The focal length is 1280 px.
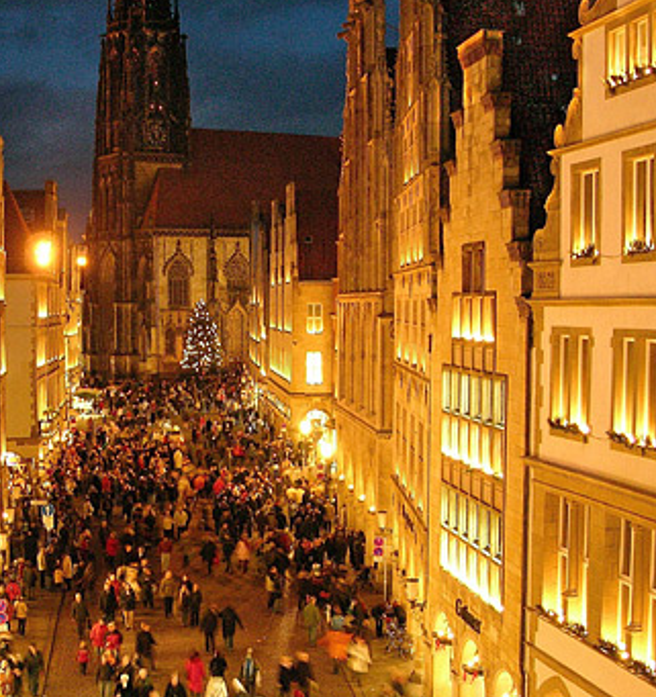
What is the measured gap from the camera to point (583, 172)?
19.2 metres

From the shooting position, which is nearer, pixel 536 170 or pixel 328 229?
pixel 536 170

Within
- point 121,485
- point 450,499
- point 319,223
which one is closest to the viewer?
point 450,499

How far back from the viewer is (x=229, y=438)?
68830mm

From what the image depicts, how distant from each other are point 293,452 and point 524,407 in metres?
38.5

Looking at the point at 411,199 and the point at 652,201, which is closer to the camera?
the point at 652,201

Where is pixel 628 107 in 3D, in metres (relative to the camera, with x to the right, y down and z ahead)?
(3.95, -3.17, 17.75)

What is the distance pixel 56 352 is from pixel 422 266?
121ft

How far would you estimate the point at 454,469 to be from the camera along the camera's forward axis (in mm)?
25998

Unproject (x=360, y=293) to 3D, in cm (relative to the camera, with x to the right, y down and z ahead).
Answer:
(108, -184, 4391)

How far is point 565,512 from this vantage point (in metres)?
19.5

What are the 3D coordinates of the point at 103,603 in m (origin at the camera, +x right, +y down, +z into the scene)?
(-5.93, 6.75, 33.15)

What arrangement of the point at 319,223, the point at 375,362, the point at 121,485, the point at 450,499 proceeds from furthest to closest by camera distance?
1. the point at 319,223
2. the point at 121,485
3. the point at 375,362
4. the point at 450,499

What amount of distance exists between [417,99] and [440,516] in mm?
11242

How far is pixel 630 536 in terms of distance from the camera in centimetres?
1728

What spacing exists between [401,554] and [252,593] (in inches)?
205

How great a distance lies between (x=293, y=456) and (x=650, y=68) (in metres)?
42.4

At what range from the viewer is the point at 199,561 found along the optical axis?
1614 inches

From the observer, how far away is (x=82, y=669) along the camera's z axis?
28772 mm

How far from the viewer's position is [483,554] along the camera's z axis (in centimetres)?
2360

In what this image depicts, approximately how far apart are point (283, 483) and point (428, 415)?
2333 centimetres

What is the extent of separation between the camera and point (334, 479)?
5061 centimetres

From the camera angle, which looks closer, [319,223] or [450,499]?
[450,499]
